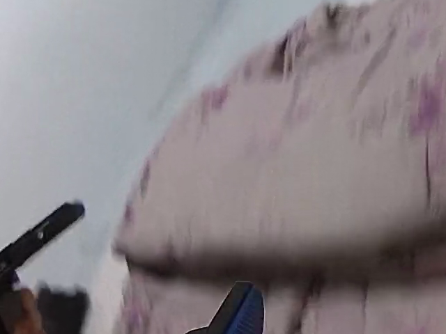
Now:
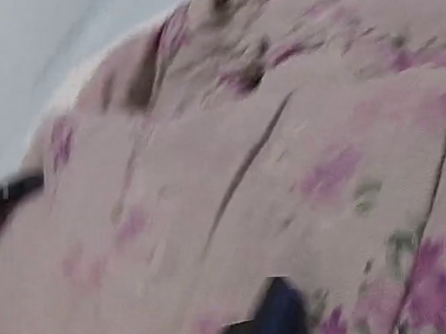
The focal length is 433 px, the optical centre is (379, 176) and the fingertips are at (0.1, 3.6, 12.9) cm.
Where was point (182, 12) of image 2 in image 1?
[301, 26]
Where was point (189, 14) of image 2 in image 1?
[308, 24]
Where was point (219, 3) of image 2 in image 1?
[330, 17]
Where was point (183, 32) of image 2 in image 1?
[306, 36]
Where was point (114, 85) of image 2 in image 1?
[253, 69]
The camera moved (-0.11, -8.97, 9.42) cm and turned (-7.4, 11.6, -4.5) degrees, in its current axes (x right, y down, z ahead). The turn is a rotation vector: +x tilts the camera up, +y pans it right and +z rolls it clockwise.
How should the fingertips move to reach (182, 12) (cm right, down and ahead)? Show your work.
Same point in image 1: (301, 26)
Lens distortion: too large to triangulate
Depth ≈ 27.5 cm
Right of the camera ≈ -14.4 cm
Down from the camera ≈ -12.0 cm
Offset = (right, down, depth) - fingertips = (-14.4, -12.0, 27.5) - (0.1, 3.6, 12.9) = (-14.5, -15.6, 14.6) cm
Would the fingertips close on that exact spot? no
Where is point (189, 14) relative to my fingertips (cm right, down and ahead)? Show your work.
Same point in image 1: (308, 24)
Lens distortion: too large to triangulate
Depth ≈ 27.2 cm
Right of the camera ≈ -13.6 cm
Down from the camera ≈ -11.5 cm
Offset = (right, down, depth) - fingertips = (-13.6, -11.5, 27.2) - (0.1, 3.6, 12.9) = (-13.7, -15.1, 14.3) cm
Would the fingertips close on that exact spot? no
